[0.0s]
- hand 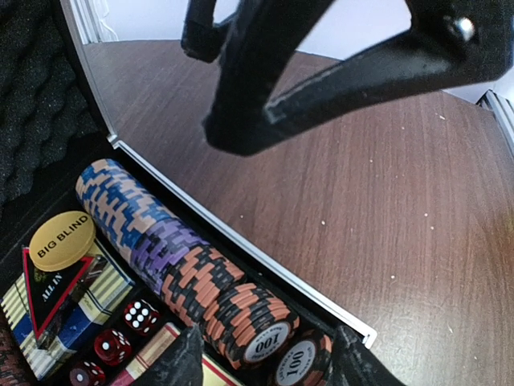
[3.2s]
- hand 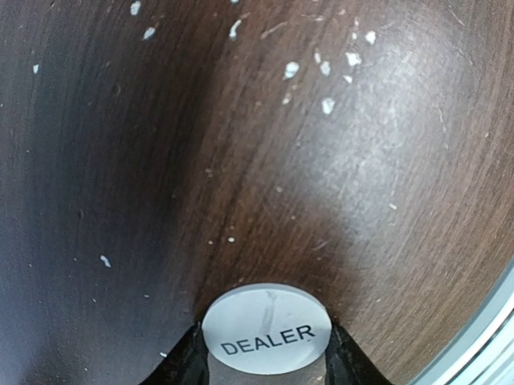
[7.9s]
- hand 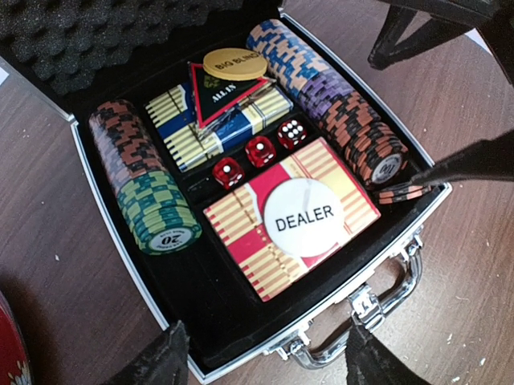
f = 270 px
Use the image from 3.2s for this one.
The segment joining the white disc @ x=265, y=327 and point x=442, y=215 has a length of 7.1 cm.
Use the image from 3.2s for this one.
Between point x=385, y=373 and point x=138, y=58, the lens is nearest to point x=138, y=58.
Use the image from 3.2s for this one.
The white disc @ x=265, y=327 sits 8.6 cm from the camera.
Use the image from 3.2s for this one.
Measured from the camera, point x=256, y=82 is 6.5 cm away.
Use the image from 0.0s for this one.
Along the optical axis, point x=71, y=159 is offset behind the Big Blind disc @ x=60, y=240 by 2.6 cm.
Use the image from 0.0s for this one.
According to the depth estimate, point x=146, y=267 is 12.0 cm from the camera.
